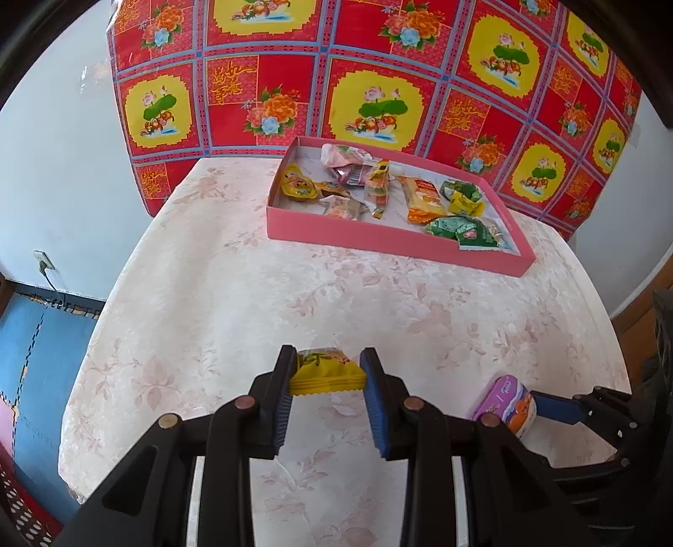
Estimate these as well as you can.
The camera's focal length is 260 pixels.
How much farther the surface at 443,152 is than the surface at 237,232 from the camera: nine centimetres.
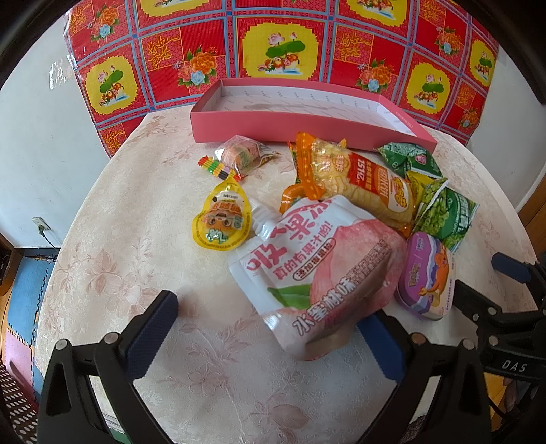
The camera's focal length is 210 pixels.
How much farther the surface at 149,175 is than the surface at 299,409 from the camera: ten centimetres.
